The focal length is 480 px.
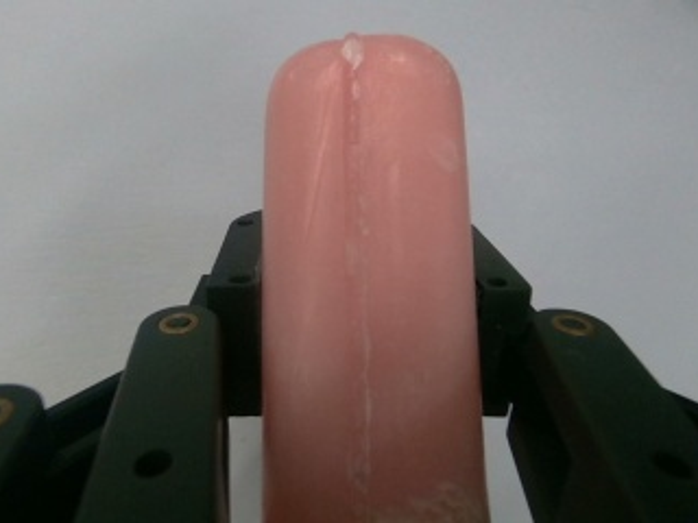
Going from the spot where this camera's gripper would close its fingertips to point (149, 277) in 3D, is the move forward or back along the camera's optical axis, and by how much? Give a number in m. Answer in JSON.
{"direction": "forward", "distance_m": 0.041}

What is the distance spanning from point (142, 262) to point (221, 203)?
0.032 m

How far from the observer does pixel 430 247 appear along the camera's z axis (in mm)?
72

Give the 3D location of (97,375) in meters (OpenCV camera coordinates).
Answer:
(-0.076, 0.035, 0.138)

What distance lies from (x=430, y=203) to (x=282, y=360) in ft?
0.108

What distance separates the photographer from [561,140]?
184 mm

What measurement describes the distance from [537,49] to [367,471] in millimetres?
186

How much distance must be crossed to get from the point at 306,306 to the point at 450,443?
28mm

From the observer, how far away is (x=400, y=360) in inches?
2.68

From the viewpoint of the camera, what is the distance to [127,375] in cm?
6.2

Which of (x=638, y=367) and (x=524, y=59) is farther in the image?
(x=524, y=59)

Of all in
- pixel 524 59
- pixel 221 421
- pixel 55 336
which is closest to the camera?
pixel 221 421

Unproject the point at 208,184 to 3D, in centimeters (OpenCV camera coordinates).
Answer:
(-4.8, -2.7, 16.0)

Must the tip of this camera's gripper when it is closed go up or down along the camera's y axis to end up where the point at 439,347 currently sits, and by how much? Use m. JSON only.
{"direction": "down", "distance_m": 0.017}

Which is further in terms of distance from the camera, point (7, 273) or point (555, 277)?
point (555, 277)

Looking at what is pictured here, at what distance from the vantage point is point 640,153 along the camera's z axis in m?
0.188

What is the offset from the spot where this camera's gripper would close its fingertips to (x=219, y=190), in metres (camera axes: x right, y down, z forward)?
(-0.042, -0.020, 0.052)

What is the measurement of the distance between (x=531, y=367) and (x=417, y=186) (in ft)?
0.109

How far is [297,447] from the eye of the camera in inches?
2.68

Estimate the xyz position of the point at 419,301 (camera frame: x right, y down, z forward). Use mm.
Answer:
(10, 6, 70)

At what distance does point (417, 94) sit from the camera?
7.6 cm

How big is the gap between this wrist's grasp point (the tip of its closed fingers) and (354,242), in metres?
0.037

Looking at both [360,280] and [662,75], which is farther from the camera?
[662,75]

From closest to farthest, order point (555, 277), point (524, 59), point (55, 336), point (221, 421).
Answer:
point (221, 421) < point (55, 336) < point (555, 277) < point (524, 59)

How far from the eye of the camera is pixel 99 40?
169mm

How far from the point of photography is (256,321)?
80 millimetres
